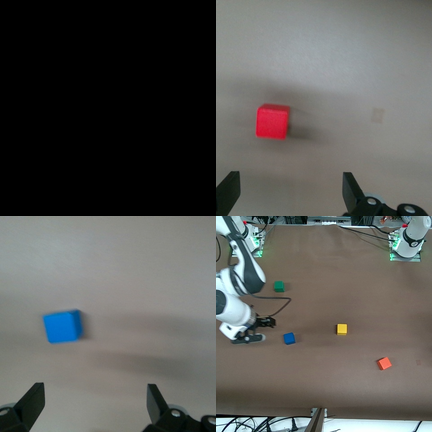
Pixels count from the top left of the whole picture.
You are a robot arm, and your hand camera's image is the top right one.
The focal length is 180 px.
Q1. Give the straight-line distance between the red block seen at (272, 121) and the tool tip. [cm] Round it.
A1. About 13 cm from the red block seen at (272, 121).

